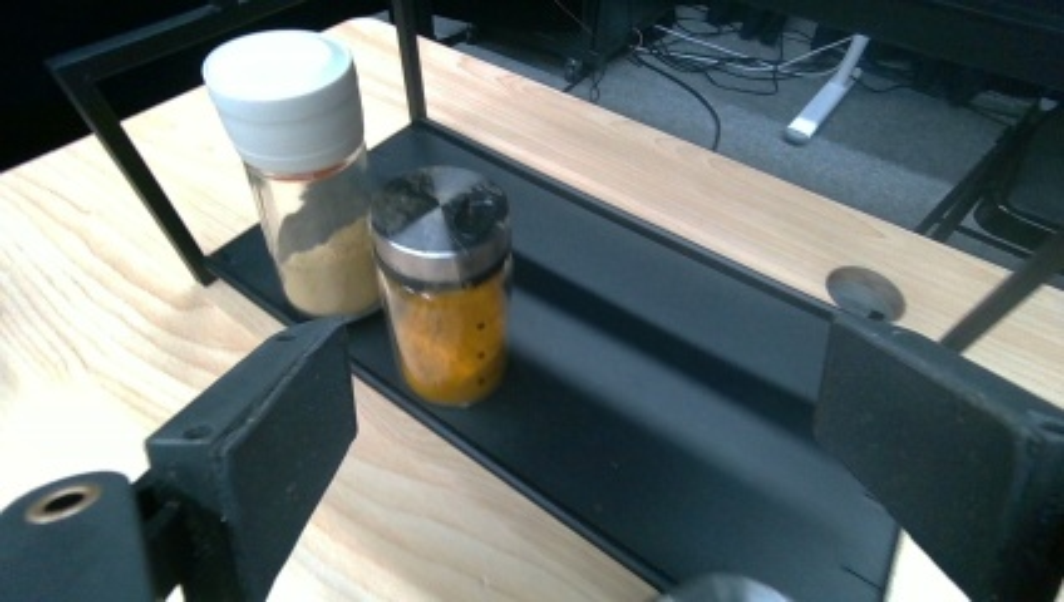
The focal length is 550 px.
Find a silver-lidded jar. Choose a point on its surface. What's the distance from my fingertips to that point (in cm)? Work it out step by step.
Where the fingertips would meet: pixel (574, 333), depth ≈ 11.2 cm
Silver-lidded jar: pixel (440, 206), depth ≈ 20.2 cm
Ahead = object depth - fingertip depth = 20.2 - 11.2 = 9.0 cm
Right of the fingertips ≈ -4.3 cm
Down from the fingertips ≈ -4.2 cm
Straight-line distance = √(ahead² + right² + down²) = √(9.0² + (-4.3)² + (-4.2)²) = 10.8 cm
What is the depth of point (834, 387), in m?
0.092
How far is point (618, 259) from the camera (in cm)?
33.9
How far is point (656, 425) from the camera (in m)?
0.267
